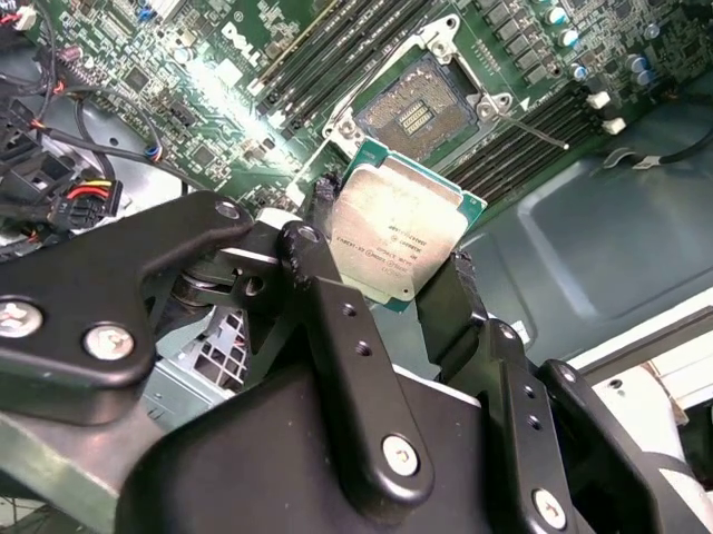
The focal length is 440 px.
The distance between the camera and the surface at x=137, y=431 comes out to 62 mm.
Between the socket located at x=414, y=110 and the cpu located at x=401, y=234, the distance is 154 mm.
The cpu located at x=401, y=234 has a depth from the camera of 145 mm.
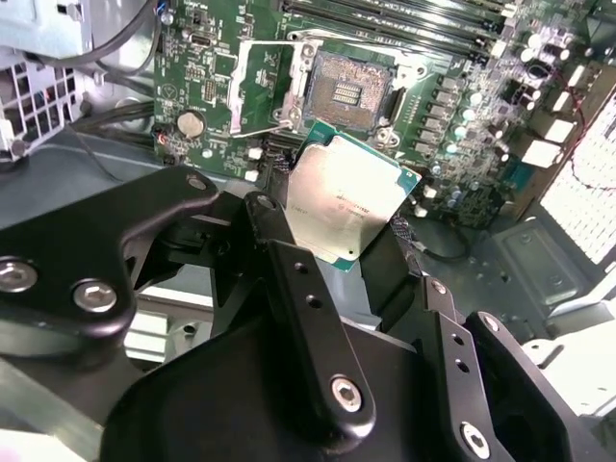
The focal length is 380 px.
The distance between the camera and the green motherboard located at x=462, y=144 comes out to 307 mm.
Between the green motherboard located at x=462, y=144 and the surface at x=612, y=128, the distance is 96 mm.
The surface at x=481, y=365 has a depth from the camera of 103 mm.
